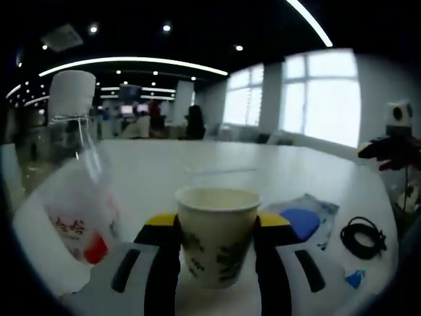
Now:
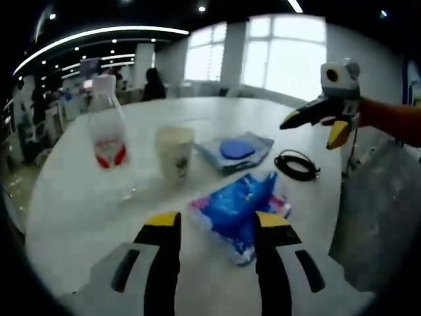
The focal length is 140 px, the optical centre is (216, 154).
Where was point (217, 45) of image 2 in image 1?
[255, 88]
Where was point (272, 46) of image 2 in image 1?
[309, 88]
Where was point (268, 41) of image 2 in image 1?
[305, 83]
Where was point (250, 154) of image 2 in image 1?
[316, 228]
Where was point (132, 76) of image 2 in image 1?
[172, 112]
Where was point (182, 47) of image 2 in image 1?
[221, 89]
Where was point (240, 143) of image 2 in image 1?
[301, 213]
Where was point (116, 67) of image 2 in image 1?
[156, 100]
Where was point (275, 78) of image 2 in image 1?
[313, 122]
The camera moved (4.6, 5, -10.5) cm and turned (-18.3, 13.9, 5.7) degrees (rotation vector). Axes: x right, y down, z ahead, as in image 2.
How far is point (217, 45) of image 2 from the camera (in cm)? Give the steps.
Match in image 1: (255, 88)
Lens distortion: too large to triangulate
Depth: about 283.4 cm
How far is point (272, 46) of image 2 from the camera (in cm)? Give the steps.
Match in image 1: (309, 88)
Lens distortion: too large to triangulate
Depth: about 192.9 cm
